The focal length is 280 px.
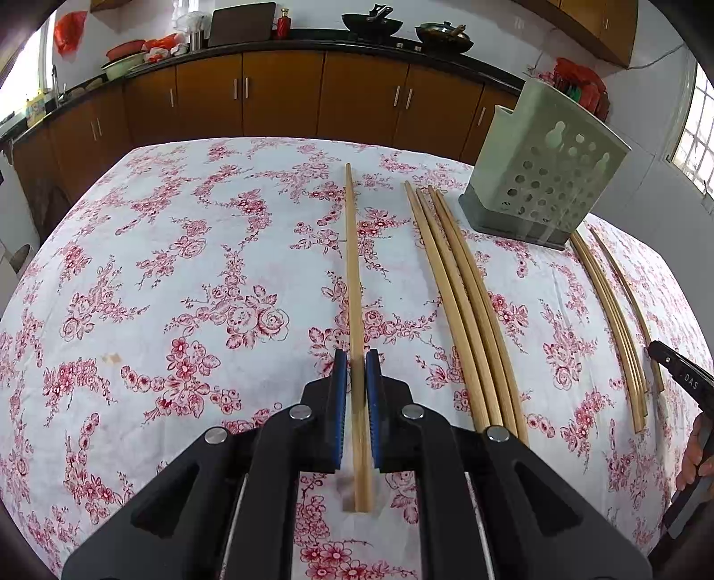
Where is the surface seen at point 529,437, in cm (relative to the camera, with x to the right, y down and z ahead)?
(9.5, 8.1, 11.3)

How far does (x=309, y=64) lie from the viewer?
906 millimetres

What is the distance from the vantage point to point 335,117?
3.704 ft

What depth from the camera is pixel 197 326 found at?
12.9 cm

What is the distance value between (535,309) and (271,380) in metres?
0.18

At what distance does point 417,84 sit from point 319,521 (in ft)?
4.62

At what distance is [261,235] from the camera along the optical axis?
0.18 metres

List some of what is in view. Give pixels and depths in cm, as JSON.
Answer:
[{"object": "green perforated utensil holder", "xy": [544, 178], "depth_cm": 17.4}, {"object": "single wooden chopstick", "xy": [352, 267], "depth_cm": 16.5}, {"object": "table", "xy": [178, 267], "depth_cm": 15.1}]

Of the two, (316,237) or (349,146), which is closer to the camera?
(316,237)

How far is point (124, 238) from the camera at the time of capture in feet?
0.52

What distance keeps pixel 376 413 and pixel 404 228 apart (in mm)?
157

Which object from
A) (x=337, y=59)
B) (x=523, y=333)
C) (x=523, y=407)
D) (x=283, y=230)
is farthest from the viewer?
(x=337, y=59)

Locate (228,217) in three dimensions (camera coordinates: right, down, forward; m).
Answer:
(-0.097, -0.055, 0.188)

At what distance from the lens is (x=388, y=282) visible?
169 millimetres

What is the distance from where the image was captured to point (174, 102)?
93.1 centimetres

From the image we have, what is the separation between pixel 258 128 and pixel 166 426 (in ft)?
4.66

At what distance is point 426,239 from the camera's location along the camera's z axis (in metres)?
0.20

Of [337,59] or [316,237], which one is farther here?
[337,59]
